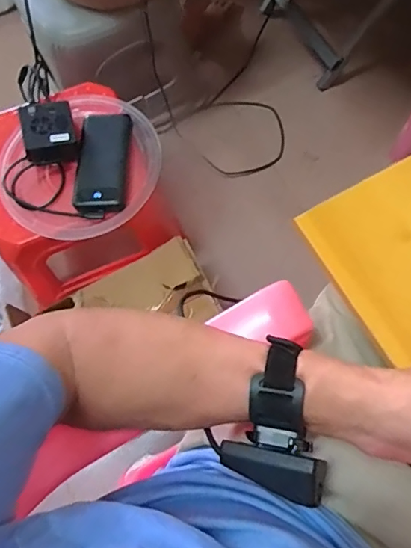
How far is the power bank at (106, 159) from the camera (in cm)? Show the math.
Endpoints: (107, 114), (98, 218)
Real span ≈ 15.5 cm
Span in the image = sqrt((107 - 98)^2 + (218 - 114)^2) = 104 px
Focal length ≈ 490 px
Distance = focal length * real span / span in the image = 490 * 15.5 / 104 = 73.0 cm
